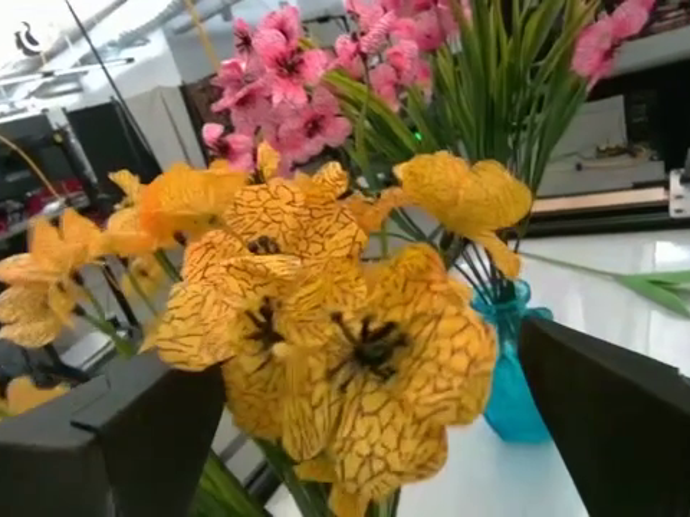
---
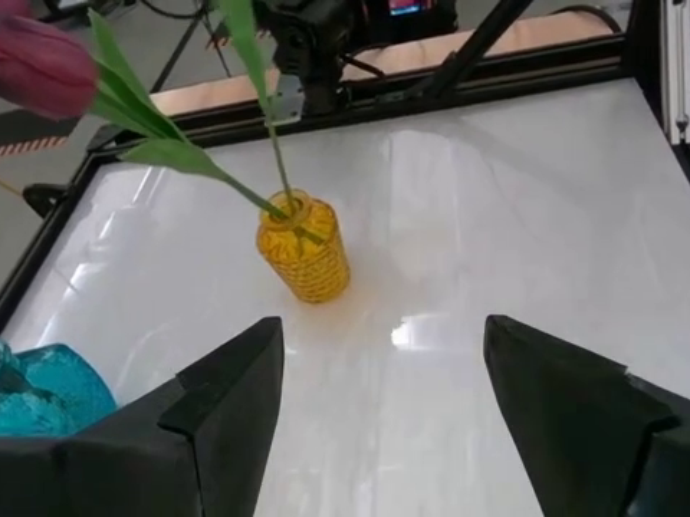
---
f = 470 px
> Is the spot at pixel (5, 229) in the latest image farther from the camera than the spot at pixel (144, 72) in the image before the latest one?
No.
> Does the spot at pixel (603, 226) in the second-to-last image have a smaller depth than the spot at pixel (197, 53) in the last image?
Yes.
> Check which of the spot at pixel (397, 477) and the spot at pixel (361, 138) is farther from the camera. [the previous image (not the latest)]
The spot at pixel (361, 138).
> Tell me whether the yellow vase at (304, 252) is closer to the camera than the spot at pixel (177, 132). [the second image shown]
No.
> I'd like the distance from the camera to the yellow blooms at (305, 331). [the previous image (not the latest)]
0.089 meters.
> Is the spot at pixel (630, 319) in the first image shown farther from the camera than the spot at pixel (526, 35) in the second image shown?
No.
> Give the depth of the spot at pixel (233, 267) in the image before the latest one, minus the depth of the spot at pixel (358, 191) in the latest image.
-0.437 meters.
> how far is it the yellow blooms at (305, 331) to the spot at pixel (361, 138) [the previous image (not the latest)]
0.194 meters.
